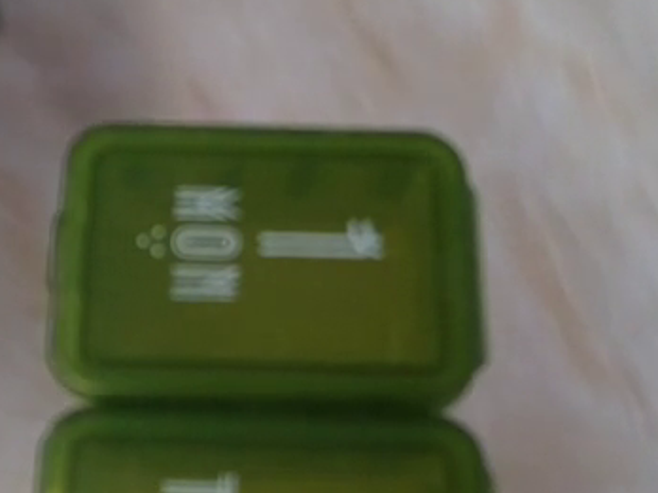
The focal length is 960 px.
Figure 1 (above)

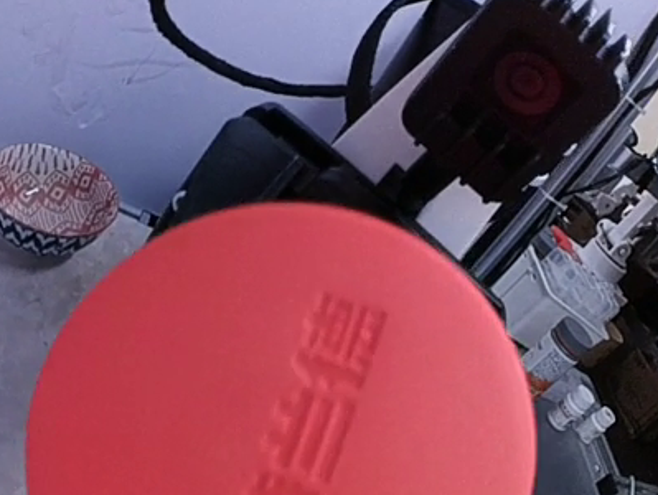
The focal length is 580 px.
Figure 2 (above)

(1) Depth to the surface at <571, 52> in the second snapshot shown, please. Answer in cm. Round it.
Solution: 11cm
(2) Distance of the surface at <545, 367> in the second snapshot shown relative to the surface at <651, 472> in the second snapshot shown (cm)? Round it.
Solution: 244cm
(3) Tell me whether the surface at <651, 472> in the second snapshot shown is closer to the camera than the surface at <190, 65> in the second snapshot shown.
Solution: no
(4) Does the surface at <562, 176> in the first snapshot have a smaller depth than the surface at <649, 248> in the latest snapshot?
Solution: yes
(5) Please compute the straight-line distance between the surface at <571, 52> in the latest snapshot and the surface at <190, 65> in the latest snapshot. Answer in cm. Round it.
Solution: 50cm
